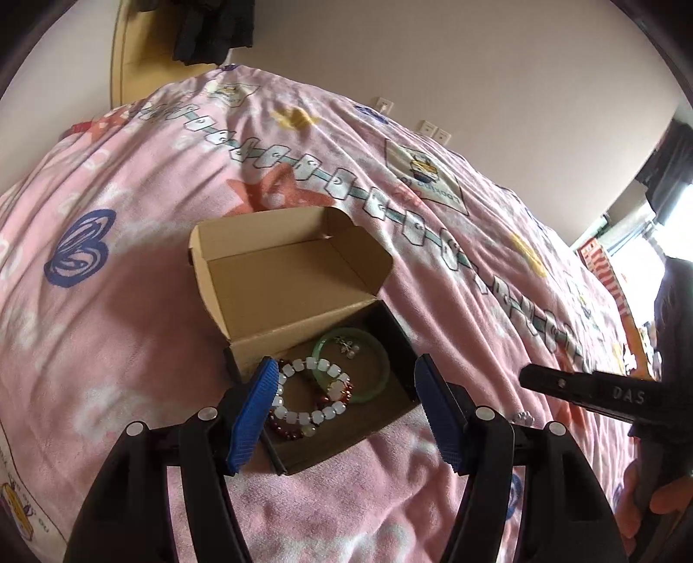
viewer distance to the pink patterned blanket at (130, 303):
18.8 centimetres
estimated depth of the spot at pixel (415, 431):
22.3 centimetres
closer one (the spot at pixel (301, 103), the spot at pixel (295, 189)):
the spot at pixel (295, 189)
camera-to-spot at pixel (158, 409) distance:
15.9 centimetres
